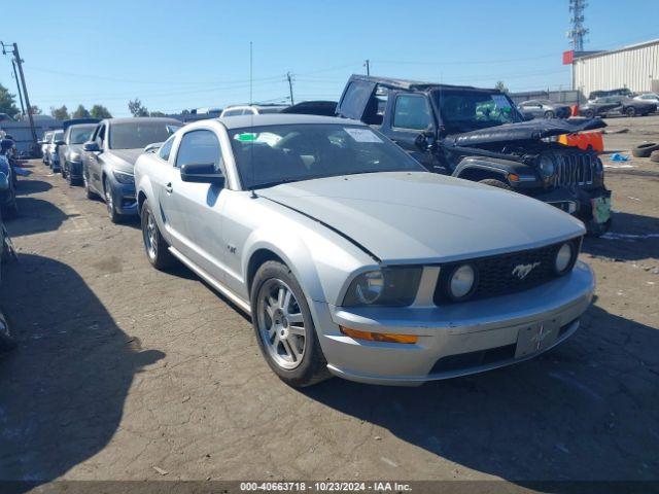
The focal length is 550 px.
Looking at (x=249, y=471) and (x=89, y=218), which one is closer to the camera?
(x=249, y=471)

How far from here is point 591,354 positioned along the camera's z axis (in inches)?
146

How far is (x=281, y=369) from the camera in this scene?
132 inches

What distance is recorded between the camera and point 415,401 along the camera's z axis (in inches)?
127

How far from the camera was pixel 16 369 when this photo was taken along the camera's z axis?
12.5 feet

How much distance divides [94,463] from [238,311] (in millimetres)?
2023

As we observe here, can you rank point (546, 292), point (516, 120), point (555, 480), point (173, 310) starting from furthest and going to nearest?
1. point (516, 120)
2. point (173, 310)
3. point (546, 292)
4. point (555, 480)

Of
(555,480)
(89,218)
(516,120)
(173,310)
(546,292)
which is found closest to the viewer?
(555,480)

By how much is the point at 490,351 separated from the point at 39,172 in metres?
20.5

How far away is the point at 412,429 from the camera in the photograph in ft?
9.71

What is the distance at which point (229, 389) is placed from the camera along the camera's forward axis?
11.3 ft

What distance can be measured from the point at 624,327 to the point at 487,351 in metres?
1.91

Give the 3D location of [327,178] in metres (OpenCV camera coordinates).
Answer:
(-0.01, -0.51, 4.06)

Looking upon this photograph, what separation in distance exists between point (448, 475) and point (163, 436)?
1.52m

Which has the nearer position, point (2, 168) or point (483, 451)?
point (483, 451)

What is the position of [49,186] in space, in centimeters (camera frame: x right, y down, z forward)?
(-722, -155, 1418)

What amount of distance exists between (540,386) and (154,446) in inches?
88.4

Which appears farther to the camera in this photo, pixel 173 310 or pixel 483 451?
pixel 173 310

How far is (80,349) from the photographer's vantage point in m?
4.10

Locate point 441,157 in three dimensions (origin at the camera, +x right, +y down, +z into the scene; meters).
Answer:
(1.38, -1.10, 6.77)

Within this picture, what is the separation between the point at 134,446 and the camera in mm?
2912

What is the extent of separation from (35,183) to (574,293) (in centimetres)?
1527

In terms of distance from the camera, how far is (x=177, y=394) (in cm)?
340
